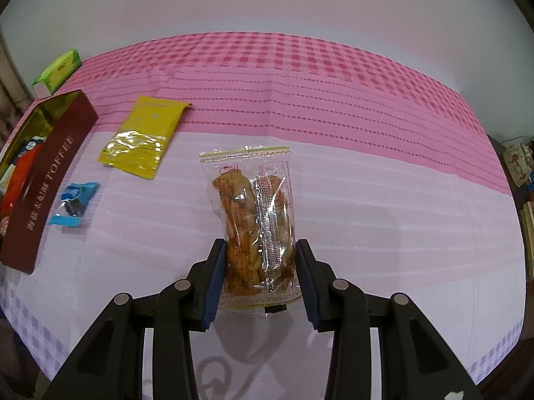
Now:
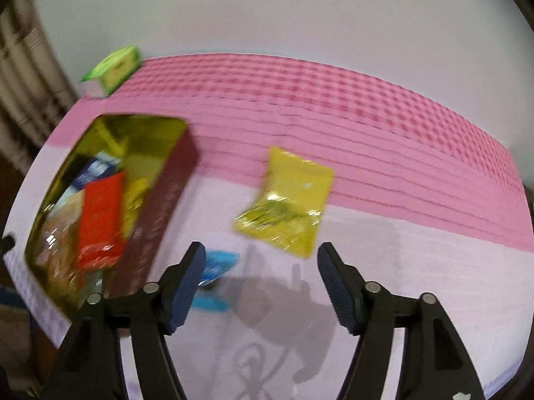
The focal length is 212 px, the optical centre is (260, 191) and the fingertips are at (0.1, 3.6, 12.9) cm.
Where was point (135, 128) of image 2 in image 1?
[58, 108]
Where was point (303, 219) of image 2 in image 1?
[147, 146]
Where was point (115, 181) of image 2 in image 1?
[34, 150]
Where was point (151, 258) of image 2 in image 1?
[48, 202]
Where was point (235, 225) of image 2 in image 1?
[99, 160]
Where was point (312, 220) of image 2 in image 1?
[156, 145]
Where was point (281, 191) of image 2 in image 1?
[131, 125]
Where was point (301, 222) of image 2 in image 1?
[145, 148]
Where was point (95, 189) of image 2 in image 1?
[22, 160]
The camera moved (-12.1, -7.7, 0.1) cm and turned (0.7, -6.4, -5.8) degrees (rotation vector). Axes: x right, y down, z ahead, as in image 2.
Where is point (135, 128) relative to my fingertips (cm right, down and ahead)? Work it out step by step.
In image 1: (58, 108)
Lens distortion: too large to triangulate
Depth ≈ 23.8 cm
Right of the camera ≈ -16.8 cm
Down from the camera ≈ -8.5 cm
From the fingertips = (right, down, depth) − fingertips = (-16.8, -8.5, 23.8) − (0.1, 3.6, 12.9) = (-16.9, -12.1, 10.9) cm
Between the fingers? no
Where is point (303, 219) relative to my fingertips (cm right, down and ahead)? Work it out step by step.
In image 1: (147, 146)
Lens distortion: too large to triangulate
Depth ≈ 18.6 cm
Right of the camera = (x − centre x) × depth / focal length = (303 − 260) × 18.6 / 212 = 3.8 cm
Down from the camera = (y − centre y) × depth / focal length = (219 − 191) × 18.6 / 212 = 2.5 cm
From the fingertips = (right, down, depth) − fingertips = (3.8, 2.5, 18.6) − (0.1, 3.6, 12.9) = (3.7, -1.1, 5.7) cm
Between the fingers? no
